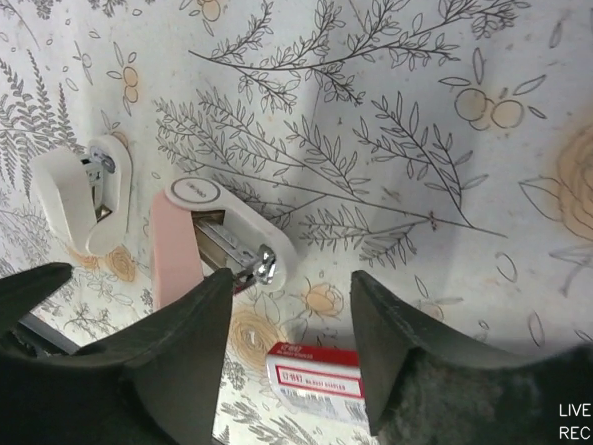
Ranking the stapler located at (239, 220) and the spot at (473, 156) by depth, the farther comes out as the stapler located at (239, 220).
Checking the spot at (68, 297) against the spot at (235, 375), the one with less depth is the spot at (235, 375).
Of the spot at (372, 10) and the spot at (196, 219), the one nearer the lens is the spot at (372, 10).
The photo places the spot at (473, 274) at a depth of 13.6cm.
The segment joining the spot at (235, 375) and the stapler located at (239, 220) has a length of 11.2cm.
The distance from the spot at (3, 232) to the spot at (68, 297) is 8.5cm.
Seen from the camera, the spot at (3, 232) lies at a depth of 32.2cm.
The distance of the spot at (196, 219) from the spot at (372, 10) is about 10.1cm.
